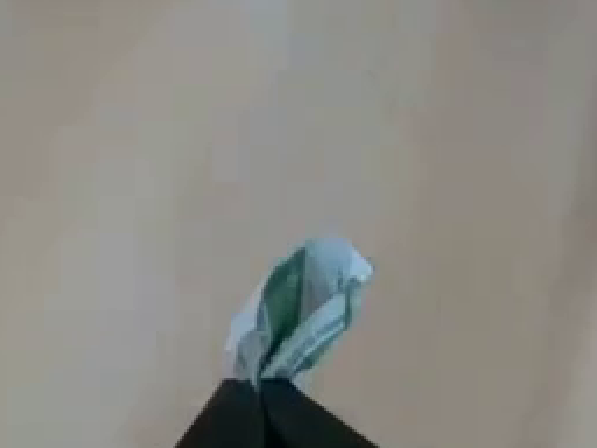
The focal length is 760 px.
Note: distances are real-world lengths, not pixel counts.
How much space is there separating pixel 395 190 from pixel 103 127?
0.081m

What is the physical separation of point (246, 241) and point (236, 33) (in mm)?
60

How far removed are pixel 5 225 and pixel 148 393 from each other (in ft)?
0.189

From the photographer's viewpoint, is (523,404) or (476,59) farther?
(476,59)

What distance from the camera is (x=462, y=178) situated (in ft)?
0.715

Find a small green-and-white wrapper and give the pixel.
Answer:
(299, 306)

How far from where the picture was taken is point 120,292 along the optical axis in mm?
191

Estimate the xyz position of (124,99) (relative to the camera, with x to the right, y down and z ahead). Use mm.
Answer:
(-48, -34, 205)

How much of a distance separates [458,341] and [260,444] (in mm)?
131

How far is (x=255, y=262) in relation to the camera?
20.0cm

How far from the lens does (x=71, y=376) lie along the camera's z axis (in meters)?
0.183

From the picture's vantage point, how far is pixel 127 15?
8.34 inches

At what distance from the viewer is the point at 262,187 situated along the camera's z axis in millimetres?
206

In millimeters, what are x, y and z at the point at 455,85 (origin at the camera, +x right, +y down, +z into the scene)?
(43, -39, 225)

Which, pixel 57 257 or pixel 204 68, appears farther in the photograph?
pixel 204 68

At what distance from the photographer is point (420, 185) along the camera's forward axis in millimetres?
215

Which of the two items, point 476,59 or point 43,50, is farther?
point 476,59

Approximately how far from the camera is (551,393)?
0.207 meters
